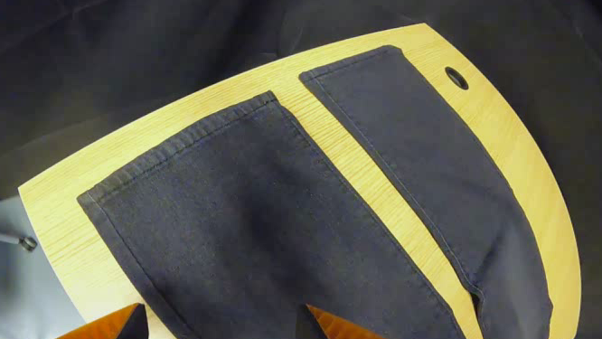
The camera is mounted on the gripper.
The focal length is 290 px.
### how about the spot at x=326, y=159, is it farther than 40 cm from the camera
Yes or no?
No

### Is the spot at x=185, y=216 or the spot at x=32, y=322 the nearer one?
spot at x=185, y=216

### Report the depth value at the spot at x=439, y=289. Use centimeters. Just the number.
25.1

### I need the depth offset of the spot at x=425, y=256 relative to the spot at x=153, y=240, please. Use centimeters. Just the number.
7.7

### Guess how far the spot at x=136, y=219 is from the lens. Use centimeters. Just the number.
18.6

